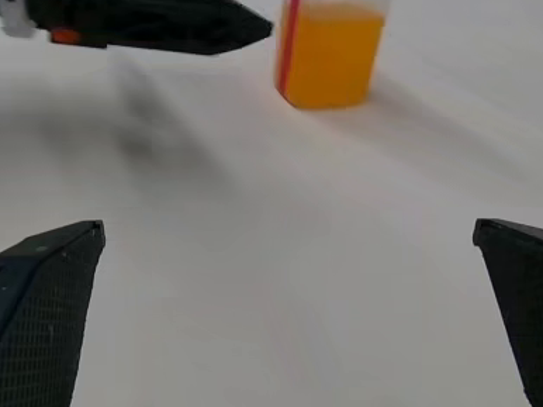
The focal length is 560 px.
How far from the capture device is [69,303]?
0.08m

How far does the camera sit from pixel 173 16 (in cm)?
23.7

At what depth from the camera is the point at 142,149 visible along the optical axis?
27.8 centimetres

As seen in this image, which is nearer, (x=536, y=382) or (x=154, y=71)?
(x=536, y=382)

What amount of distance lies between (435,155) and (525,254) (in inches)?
9.34

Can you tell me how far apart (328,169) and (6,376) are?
0.787 feet

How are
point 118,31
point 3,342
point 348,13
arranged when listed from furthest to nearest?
point 348,13, point 118,31, point 3,342

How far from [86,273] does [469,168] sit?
264 mm

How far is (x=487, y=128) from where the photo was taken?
35.7 centimetres

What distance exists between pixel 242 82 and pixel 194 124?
0.07 meters

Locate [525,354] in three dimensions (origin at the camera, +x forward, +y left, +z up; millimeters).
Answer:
(91, -40, -24)

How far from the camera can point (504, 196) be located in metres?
0.29

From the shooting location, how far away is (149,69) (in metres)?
0.35

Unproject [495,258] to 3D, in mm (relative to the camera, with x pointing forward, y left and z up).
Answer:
(101, -40, -10)

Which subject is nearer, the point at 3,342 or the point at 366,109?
the point at 3,342

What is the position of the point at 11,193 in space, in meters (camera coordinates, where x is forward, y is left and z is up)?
(0.238, 0.116, 0.004)

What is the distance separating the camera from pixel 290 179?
278 mm

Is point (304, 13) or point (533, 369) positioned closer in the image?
point (533, 369)

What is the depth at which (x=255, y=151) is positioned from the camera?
0.968ft

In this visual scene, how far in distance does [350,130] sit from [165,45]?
5.06 inches

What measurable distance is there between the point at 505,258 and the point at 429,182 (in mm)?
205

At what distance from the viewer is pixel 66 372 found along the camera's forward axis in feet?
0.27

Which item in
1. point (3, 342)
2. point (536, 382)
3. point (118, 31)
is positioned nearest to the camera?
point (3, 342)
